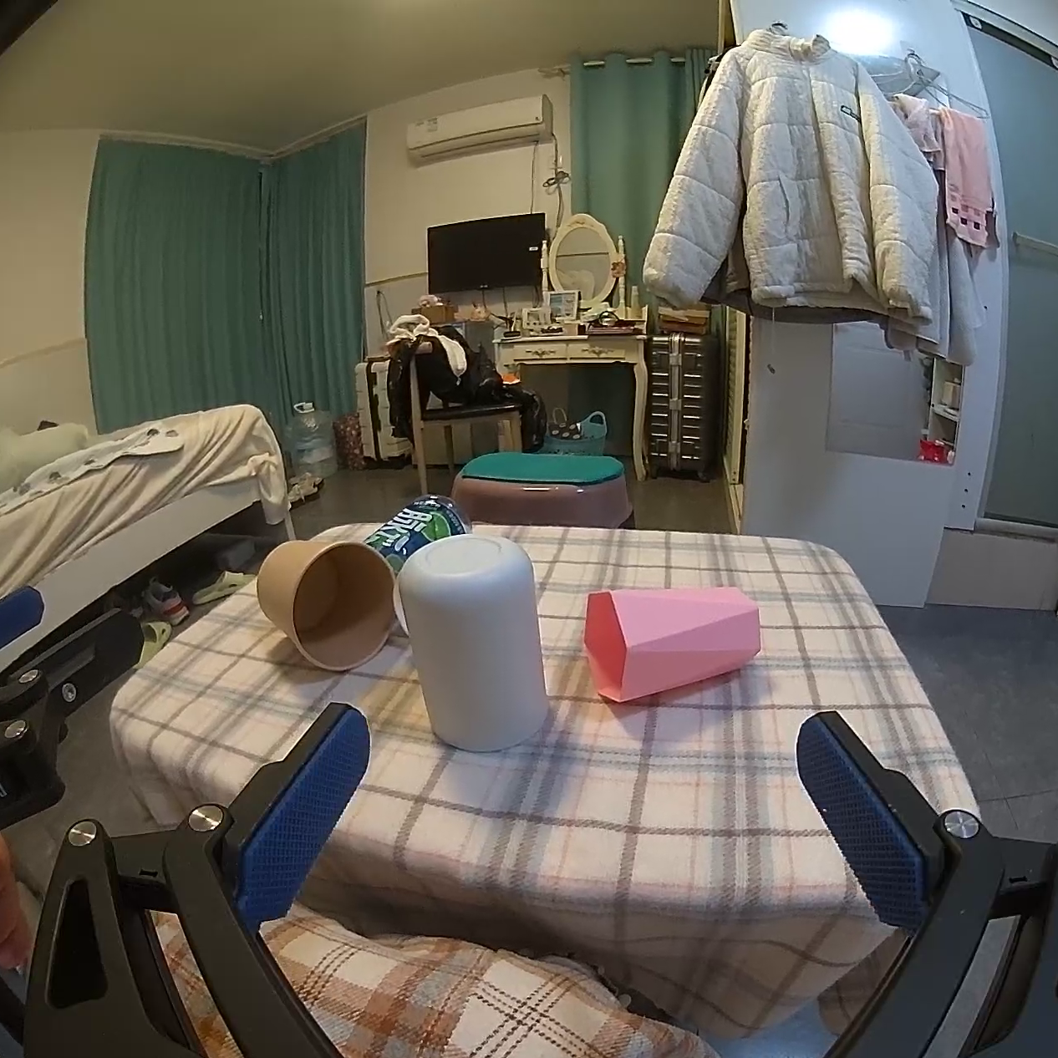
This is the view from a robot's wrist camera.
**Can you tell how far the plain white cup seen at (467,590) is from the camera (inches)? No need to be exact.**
9

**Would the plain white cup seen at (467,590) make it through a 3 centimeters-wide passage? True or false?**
false

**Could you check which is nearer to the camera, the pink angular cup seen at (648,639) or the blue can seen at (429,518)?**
pink angular cup

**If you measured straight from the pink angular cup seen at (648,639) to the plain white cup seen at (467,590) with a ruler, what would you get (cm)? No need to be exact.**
10

